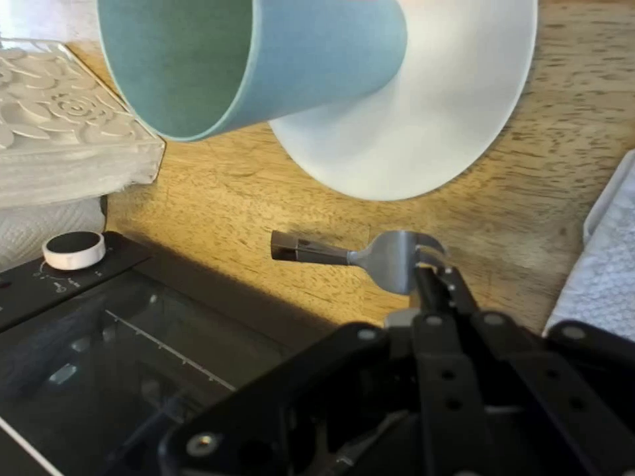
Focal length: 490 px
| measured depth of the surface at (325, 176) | 306 millimeters |
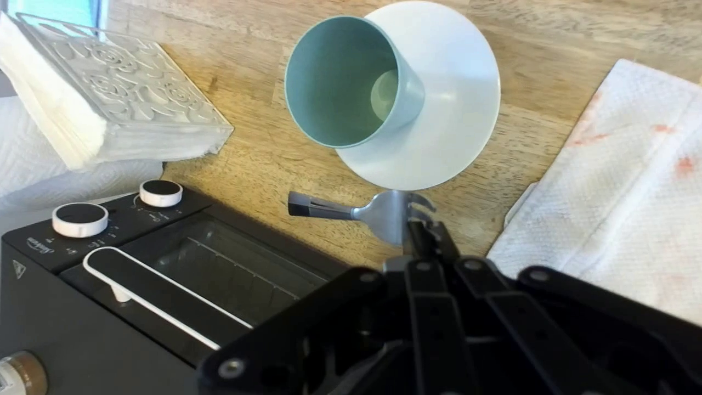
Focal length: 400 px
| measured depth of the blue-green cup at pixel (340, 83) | 365 millimeters |
